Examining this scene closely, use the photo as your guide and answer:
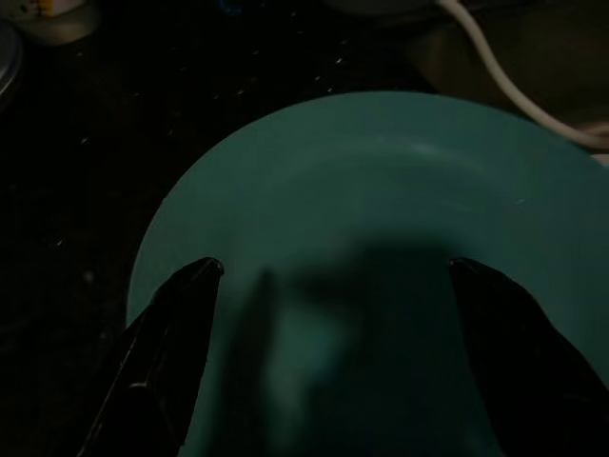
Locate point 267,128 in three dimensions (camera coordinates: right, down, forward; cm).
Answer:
(-1.8, -4.8, 19.1)

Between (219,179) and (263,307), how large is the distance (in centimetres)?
6.3

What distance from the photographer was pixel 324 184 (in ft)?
0.612

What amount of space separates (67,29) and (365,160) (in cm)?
29.2

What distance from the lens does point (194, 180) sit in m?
0.174

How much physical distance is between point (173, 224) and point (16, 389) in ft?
0.292

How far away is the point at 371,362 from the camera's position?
135 millimetres

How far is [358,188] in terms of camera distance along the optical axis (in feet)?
0.607

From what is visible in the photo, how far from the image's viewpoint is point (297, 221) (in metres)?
0.176

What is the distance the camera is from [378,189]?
0.184 meters

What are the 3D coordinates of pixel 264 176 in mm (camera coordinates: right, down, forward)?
(-19, -23, 183)

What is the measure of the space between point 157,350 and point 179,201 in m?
0.108

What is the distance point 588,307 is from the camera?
0.461 feet

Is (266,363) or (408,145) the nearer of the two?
(266,363)

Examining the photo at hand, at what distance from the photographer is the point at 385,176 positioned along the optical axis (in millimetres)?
187

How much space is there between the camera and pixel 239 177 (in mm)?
180

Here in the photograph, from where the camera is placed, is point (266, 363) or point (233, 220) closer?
point (266, 363)

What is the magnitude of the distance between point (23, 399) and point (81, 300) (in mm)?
43

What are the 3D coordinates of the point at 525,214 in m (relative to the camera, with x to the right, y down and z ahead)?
(0.096, -0.005, 0.167)

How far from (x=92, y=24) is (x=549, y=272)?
1.262 feet

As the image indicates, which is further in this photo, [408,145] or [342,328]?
[408,145]
